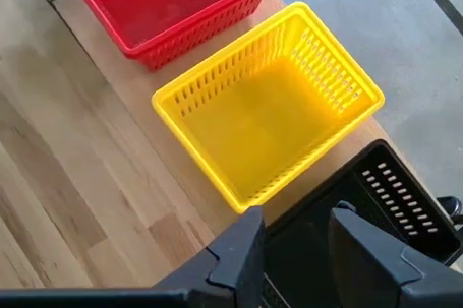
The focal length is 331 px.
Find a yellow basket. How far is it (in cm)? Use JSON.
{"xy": [266, 116], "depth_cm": 31.1}
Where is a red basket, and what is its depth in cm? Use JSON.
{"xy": [165, 8], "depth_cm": 33.4}
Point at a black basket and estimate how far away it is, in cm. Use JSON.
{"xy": [399, 198], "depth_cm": 28.7}
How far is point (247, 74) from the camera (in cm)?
31.0
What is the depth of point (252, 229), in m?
0.085
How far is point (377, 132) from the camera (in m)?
0.334
